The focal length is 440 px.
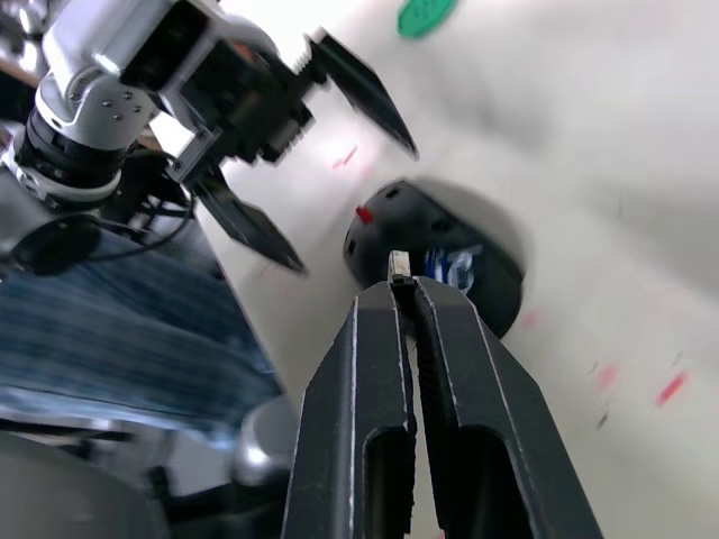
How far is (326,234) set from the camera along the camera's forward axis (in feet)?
0.966

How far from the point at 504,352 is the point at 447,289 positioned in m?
0.021

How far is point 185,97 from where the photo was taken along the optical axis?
20.4 cm

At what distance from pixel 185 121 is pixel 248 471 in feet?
1.028

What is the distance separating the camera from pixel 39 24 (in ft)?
0.718

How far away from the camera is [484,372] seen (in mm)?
65

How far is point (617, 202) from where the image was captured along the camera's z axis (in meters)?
0.178

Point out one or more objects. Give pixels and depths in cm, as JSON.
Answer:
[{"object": "tiny receiver", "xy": [396, 264], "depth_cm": 11.8}]

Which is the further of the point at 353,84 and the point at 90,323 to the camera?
the point at 90,323

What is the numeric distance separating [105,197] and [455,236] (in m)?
0.263

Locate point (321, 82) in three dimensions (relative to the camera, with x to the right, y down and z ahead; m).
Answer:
(-0.019, -0.089, 0.217)

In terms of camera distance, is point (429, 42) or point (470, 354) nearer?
point (470, 354)

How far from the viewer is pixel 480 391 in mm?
63

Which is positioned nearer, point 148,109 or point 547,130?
point 547,130

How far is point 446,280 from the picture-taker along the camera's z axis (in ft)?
0.620

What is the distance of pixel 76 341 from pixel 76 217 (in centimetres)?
42.9

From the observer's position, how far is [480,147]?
234 millimetres

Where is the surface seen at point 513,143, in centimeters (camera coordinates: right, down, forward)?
(7.7, -6.0, 22.1)
